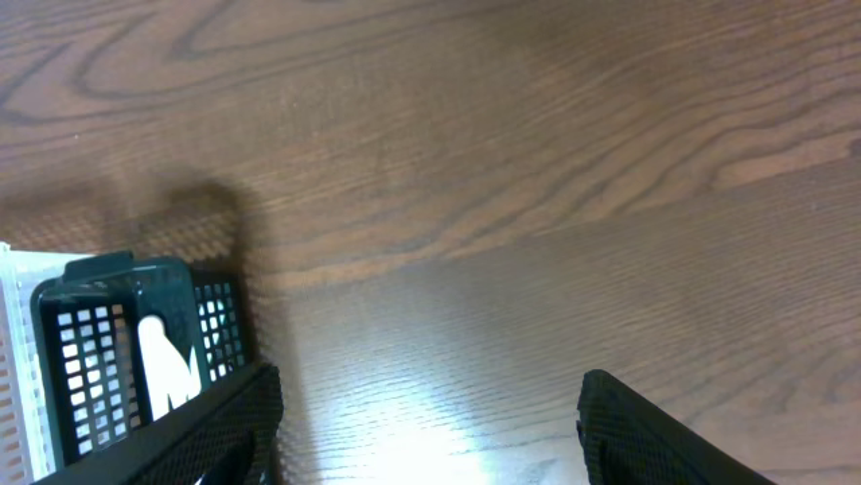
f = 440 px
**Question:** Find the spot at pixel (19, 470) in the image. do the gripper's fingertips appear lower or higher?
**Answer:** Higher.

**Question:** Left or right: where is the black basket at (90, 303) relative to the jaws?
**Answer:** Left.

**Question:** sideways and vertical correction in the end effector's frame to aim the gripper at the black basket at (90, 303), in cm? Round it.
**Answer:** 28cm to the left / 12cm down.

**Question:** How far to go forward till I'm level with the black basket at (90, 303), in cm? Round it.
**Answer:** 23cm.

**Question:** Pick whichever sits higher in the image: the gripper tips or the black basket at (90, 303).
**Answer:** The black basket at (90, 303).

